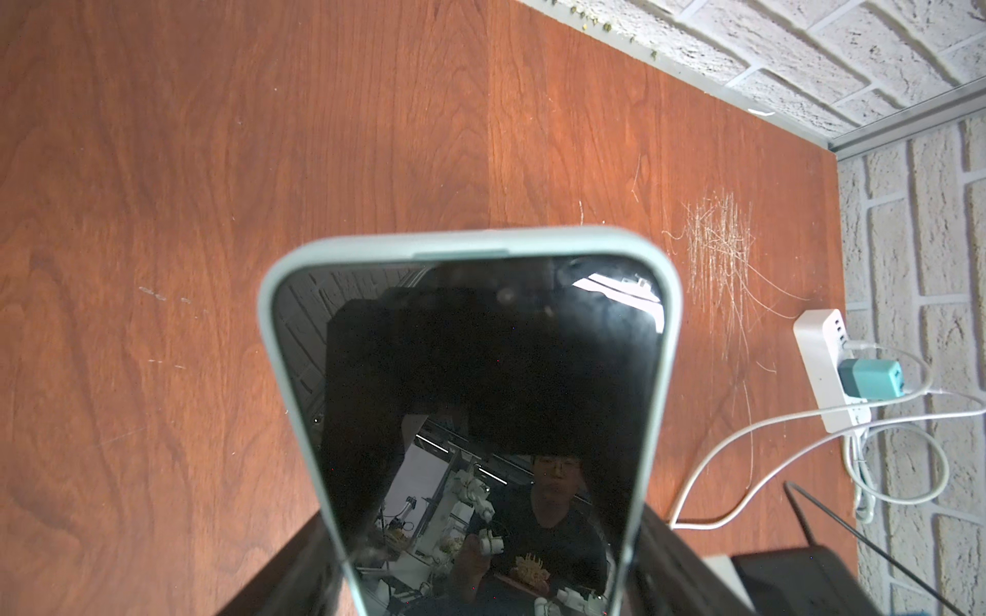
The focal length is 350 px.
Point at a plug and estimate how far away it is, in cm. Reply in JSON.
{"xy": [871, 379], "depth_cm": 41.0}
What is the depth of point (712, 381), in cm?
38.1
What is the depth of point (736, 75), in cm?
42.8
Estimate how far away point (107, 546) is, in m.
0.179
